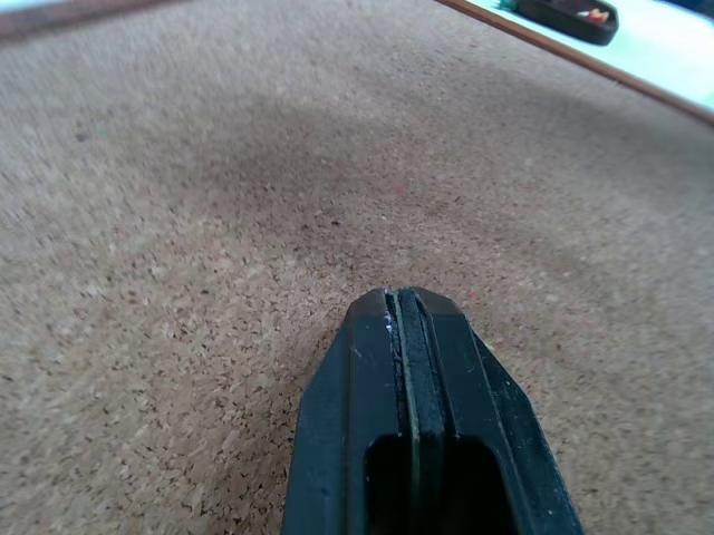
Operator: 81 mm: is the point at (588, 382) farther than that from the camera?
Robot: Yes
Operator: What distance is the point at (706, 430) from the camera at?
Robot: ~110 mm
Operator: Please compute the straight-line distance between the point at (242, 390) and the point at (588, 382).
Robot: ~86 mm
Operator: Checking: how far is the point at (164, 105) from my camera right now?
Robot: ~146 mm
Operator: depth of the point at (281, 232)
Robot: ~122 mm
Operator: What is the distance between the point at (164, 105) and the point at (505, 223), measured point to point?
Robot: ~121 mm
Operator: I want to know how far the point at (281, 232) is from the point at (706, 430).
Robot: ~122 mm
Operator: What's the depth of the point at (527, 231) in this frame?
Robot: ~147 mm
